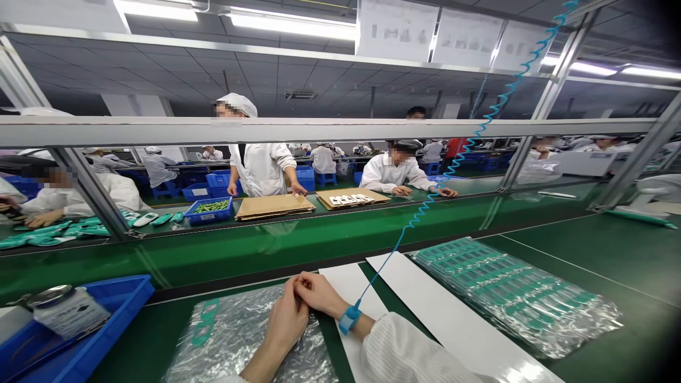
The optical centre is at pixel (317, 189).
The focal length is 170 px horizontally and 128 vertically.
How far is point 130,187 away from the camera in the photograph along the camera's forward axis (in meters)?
1.053

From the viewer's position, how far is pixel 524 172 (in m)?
1.409

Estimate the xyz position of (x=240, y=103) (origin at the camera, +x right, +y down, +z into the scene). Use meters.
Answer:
(-0.459, -0.676, 0.988)

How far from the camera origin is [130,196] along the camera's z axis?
3.284 feet

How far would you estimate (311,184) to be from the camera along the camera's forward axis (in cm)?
351.5

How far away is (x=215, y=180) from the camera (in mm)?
3208

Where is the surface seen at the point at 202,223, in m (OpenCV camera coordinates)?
(-0.555, 0.218, 0.794)

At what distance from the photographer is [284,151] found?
113.2cm

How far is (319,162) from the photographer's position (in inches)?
140.90

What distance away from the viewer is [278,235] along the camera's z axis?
4.895 feet

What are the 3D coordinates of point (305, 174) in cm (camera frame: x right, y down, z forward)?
(-22.6, -35.7, 314.1)

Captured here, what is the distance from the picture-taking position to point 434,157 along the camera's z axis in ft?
14.914
